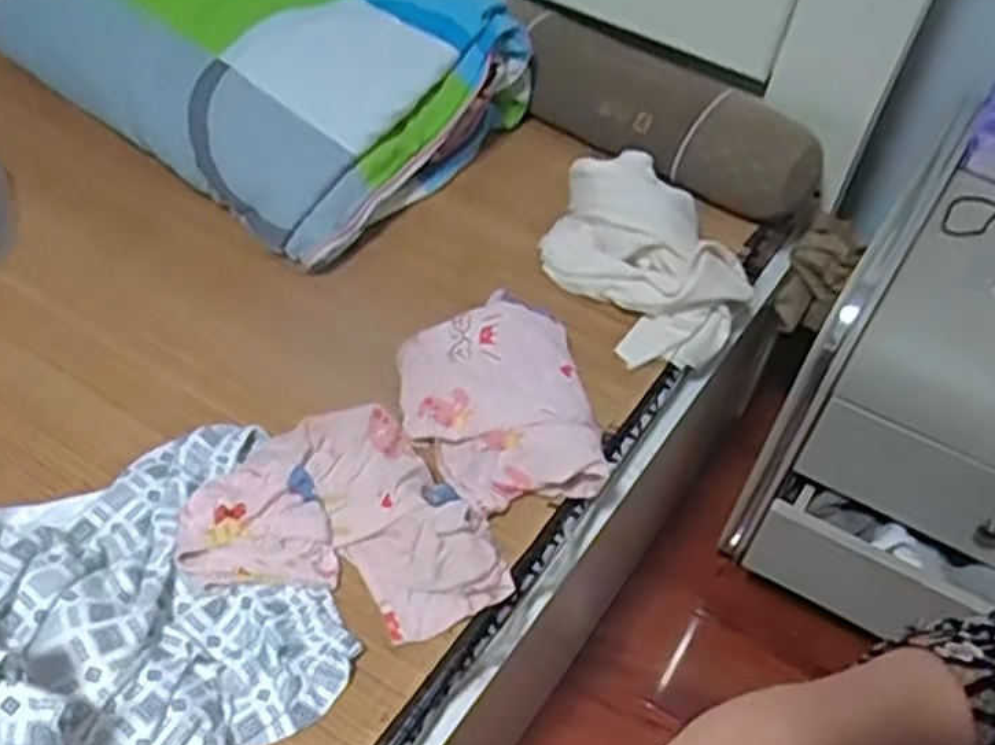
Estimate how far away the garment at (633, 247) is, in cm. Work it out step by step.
Opposite edges: (568, 173), (721, 349)
Actual size ~ 24.1 cm
Size in pixels = sqrt((721 - 568)**2 + (349 - 173)**2) = 233 px
Focal length ~ 970 px
Distance from the camera = focal length * actual size / size in pixels = 970 * 24.1 / 233 = 100.3 cm
